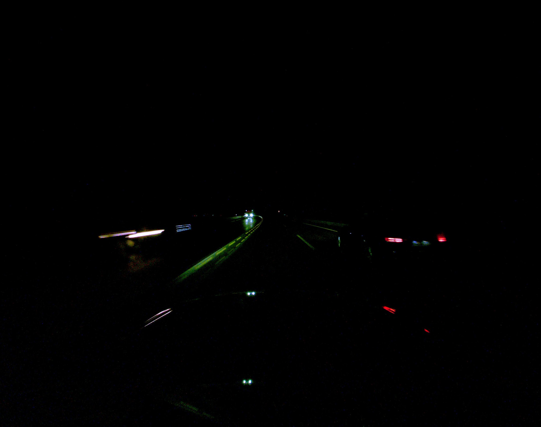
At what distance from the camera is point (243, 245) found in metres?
10.0

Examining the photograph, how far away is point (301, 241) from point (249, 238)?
352cm

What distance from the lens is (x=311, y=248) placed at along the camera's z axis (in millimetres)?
8785

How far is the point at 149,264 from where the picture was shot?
6308 millimetres

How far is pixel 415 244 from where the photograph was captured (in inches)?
167

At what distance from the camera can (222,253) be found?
252 inches

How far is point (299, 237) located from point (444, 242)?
8.80 m

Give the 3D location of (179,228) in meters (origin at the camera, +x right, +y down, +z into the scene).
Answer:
(-5.46, 0.93, 11.66)

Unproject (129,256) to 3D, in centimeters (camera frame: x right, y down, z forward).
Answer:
(-543, 166, 761)

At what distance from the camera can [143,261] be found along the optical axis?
6760 millimetres

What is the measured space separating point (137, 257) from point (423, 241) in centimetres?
885

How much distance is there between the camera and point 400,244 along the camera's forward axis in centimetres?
464

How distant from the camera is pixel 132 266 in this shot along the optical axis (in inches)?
241

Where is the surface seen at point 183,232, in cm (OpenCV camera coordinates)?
(-548, 122, 1222)

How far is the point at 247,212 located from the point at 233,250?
222 feet

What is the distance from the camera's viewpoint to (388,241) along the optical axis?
5.01 m
